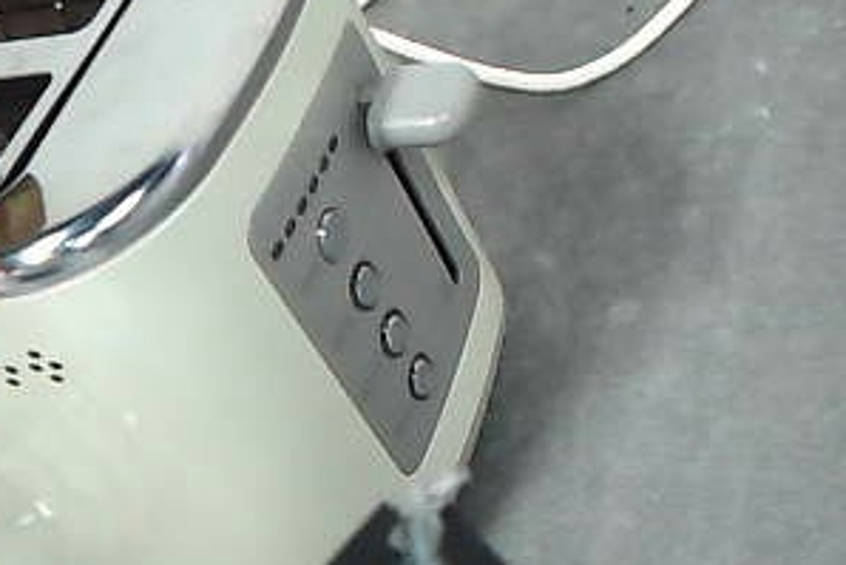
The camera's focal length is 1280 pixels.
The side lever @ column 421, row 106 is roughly 0.03 m across.
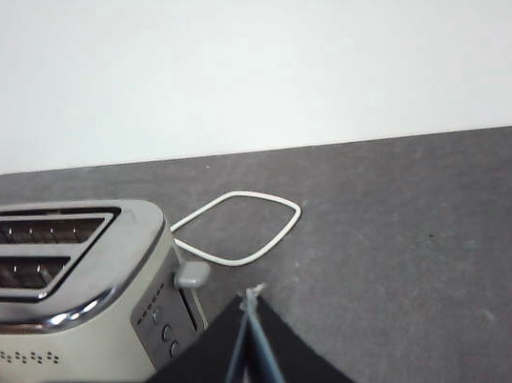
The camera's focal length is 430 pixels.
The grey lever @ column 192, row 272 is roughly 0.03 m across.
